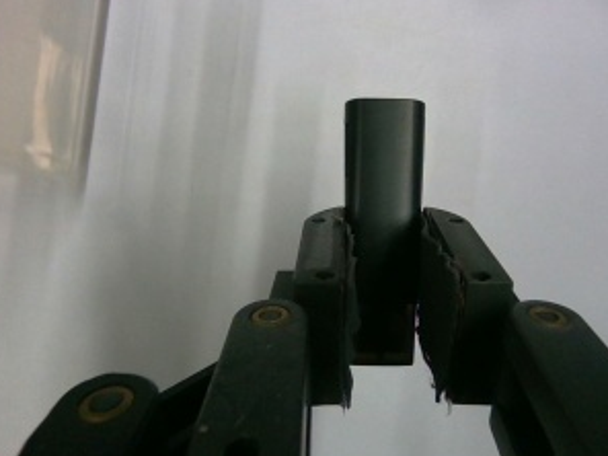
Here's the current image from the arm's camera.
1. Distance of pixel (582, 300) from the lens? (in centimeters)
18.0 cm
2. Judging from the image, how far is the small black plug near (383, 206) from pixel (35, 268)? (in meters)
0.165 m
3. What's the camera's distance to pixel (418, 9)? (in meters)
0.190 m
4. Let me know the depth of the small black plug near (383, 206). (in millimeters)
90 mm
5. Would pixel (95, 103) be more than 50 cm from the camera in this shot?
No
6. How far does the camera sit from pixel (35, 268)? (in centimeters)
19.4 cm
